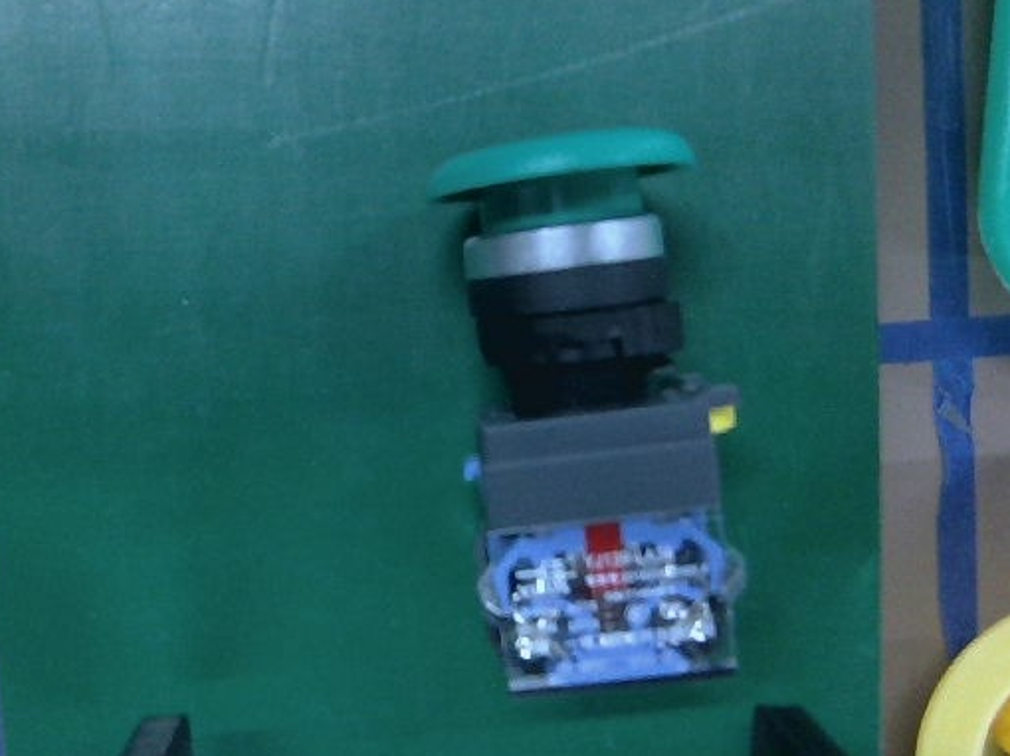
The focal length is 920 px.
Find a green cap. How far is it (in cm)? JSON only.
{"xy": [559, 179], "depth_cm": 12.7}
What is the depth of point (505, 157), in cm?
12.7
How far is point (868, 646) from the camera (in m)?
0.15
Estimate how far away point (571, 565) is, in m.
0.13
